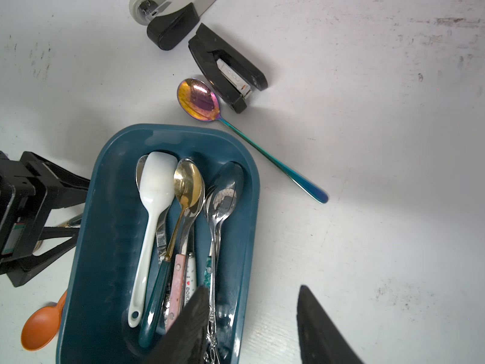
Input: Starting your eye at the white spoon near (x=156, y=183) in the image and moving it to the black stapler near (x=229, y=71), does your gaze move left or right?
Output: Right
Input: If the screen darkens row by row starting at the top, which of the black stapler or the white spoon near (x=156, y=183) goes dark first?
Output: The black stapler
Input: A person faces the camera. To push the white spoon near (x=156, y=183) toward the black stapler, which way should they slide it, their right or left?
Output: Left
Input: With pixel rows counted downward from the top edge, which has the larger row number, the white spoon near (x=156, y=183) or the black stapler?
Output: The white spoon
